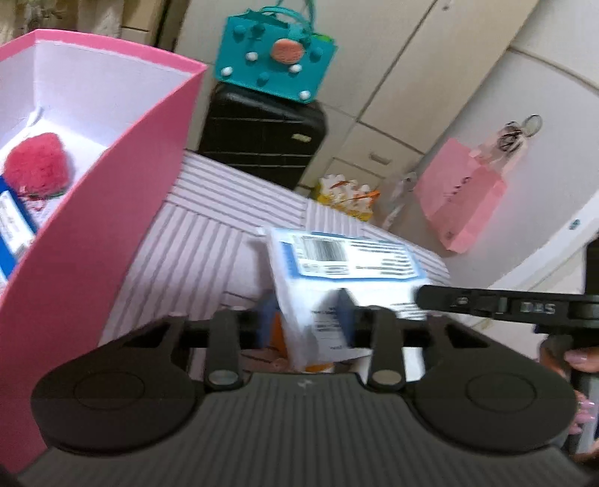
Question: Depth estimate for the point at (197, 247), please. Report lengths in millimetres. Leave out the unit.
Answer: 205

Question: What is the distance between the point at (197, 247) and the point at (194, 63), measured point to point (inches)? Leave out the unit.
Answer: 5.4

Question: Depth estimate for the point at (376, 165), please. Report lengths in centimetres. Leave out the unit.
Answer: 112.2

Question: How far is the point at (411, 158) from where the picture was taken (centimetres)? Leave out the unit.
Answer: 109.0

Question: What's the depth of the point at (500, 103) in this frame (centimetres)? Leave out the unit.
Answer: 73.2

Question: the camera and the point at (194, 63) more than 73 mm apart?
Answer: Yes

